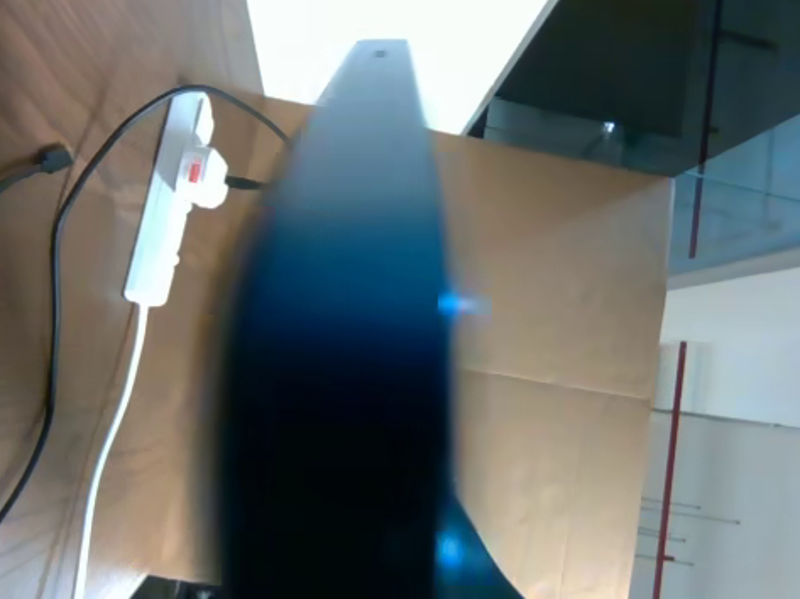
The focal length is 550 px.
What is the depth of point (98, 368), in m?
0.470
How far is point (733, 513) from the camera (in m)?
3.075
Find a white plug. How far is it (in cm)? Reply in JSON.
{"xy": [190, 164], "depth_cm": 49.1}
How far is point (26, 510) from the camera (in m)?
0.388
